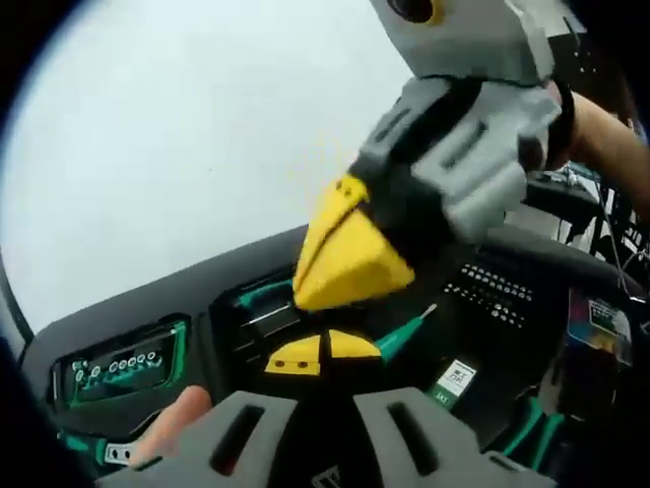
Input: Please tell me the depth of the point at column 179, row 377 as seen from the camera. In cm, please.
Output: 9.9 centimetres
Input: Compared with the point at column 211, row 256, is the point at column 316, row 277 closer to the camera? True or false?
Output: True
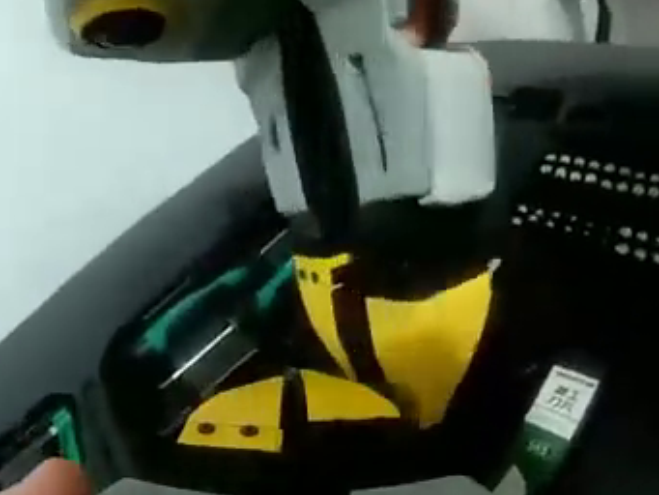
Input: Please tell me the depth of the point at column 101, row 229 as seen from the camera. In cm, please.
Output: 36.8 centimetres
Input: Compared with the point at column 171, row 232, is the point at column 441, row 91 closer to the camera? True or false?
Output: True
